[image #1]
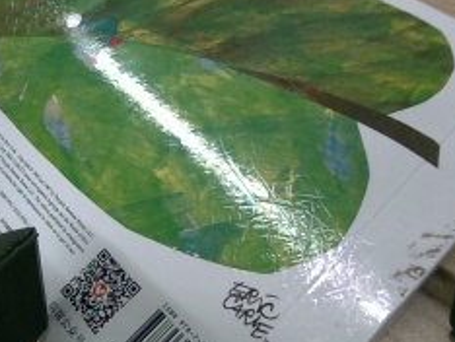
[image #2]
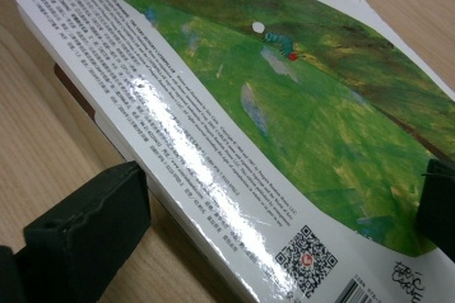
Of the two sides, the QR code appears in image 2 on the right.
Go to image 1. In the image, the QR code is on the left.
